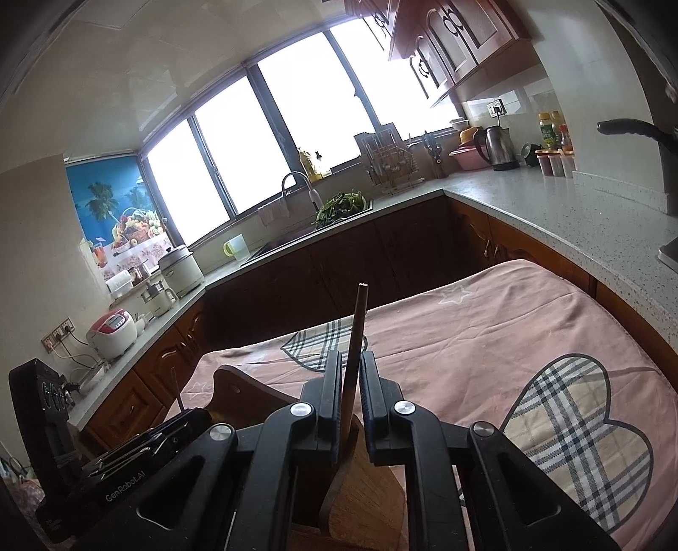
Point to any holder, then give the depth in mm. (364, 499), 112 millimeters
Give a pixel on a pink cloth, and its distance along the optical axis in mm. (487, 338), 308 millimeters
